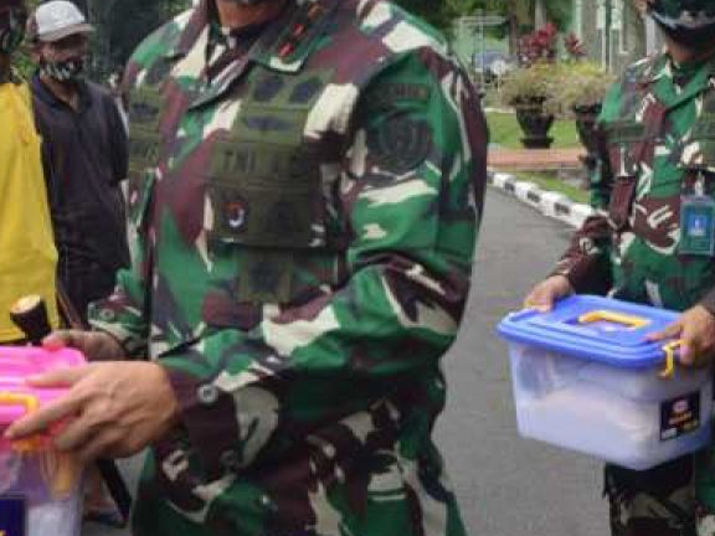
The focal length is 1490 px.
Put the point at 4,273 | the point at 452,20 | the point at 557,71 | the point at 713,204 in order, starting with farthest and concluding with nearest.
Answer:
the point at 452,20, the point at 557,71, the point at 4,273, the point at 713,204

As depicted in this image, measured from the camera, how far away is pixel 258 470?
81.3 inches

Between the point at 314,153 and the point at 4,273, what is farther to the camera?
the point at 4,273

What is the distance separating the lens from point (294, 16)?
2122 millimetres

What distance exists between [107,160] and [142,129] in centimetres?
326

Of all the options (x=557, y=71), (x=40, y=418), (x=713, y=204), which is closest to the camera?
(x=40, y=418)

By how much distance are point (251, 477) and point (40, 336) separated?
0.42 meters

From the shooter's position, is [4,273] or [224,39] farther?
[4,273]

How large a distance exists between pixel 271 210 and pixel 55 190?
3419 millimetres

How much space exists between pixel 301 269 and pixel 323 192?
0.36 feet

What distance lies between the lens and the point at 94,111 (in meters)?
5.49

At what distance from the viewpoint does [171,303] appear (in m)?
2.17

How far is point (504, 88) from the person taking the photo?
2231 centimetres

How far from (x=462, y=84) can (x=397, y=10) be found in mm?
155

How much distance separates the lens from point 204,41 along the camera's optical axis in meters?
2.28

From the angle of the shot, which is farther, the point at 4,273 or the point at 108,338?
the point at 4,273

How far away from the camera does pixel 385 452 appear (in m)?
2.07

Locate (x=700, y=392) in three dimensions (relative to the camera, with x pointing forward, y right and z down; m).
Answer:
(3.19, 0.71, 0.26)

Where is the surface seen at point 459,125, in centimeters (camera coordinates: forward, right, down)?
(200, 14, -19)

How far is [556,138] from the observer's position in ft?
76.1

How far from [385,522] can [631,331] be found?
115cm

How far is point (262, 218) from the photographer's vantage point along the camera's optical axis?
2.03 metres

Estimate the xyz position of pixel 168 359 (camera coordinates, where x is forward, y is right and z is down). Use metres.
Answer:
(1.92, -0.24, 0.12)
